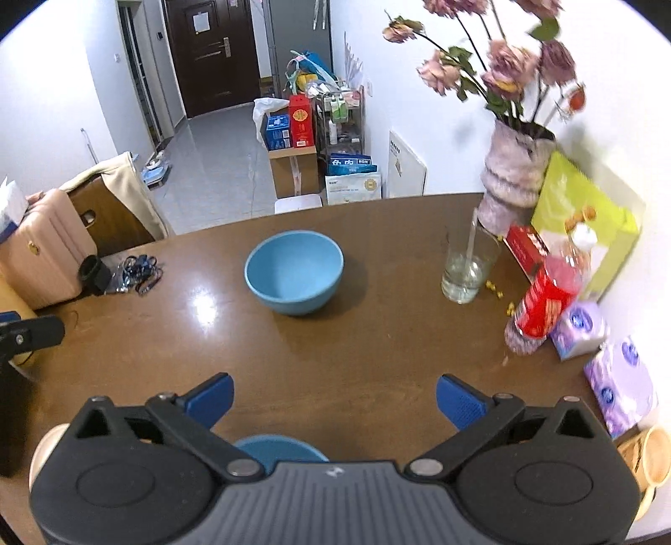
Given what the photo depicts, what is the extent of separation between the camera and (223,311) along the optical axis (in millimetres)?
505

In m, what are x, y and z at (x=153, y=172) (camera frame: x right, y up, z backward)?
(-1.720, 1.214, -2.355)

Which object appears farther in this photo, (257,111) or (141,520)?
(257,111)

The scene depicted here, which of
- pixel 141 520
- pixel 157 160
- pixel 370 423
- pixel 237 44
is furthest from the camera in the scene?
pixel 237 44

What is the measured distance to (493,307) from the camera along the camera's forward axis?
0.484 metres

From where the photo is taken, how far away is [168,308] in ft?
1.691

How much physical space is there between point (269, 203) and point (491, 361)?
1907 mm

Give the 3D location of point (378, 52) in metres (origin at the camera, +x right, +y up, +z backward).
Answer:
(0.206, 1.270, -1.196)

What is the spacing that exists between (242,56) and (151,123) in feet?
5.334

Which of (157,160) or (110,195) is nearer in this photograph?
(110,195)

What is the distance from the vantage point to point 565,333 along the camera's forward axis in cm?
38.8

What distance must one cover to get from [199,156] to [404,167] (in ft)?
7.907

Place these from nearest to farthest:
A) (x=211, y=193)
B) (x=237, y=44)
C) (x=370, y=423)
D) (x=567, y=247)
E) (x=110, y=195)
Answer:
1. (x=567, y=247)
2. (x=370, y=423)
3. (x=110, y=195)
4. (x=211, y=193)
5. (x=237, y=44)

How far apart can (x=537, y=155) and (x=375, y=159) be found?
4.810ft

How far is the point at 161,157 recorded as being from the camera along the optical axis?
2605 millimetres

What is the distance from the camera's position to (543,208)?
480 mm

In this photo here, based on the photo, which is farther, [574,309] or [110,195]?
[110,195]

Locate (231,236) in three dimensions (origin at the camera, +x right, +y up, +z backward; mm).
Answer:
(-227, 140, -630)

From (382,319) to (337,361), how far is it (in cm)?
9.9

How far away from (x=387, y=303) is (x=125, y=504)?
0.480 meters

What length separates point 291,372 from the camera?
432mm

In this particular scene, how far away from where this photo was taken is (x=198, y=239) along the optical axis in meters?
0.633

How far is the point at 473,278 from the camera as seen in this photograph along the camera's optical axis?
0.443 metres
